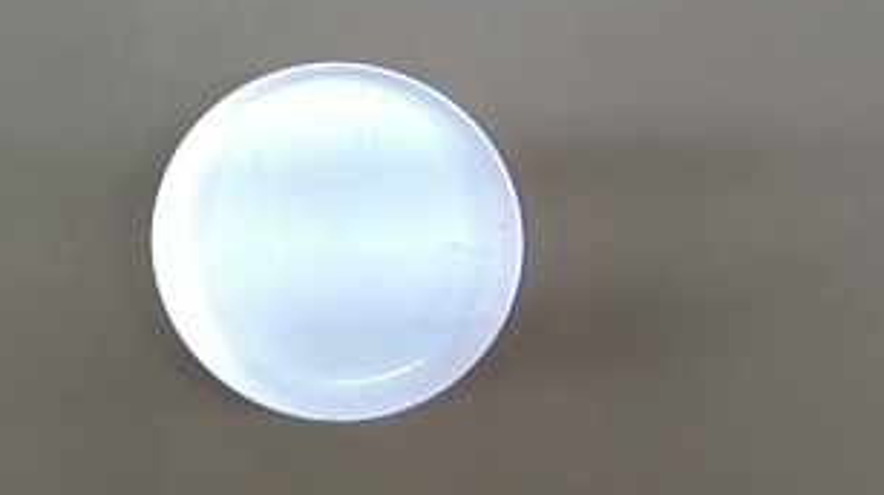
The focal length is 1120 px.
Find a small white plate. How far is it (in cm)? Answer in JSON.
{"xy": [335, 211], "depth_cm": 57.1}
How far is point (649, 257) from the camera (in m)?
0.58
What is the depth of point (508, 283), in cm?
56.8
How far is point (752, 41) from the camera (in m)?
0.56
